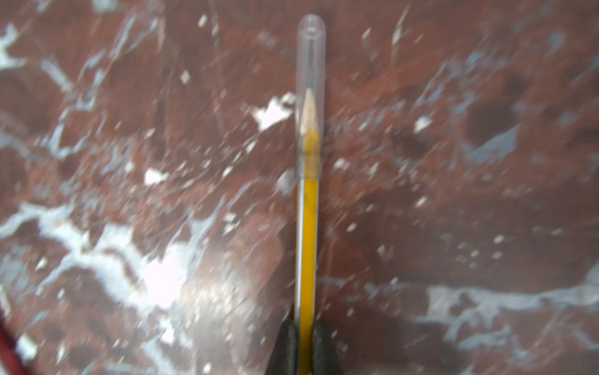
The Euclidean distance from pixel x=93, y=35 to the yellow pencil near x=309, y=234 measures 102 millimetres.
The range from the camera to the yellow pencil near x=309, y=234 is 91 millimetres.
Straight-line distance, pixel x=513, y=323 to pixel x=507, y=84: 79 millimetres.
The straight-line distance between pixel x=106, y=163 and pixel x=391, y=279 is 116 millimetres.
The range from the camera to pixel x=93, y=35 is 91 millimetres.
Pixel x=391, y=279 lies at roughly 93 millimetres from the camera.
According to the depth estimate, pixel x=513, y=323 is 91 millimetres from the camera.
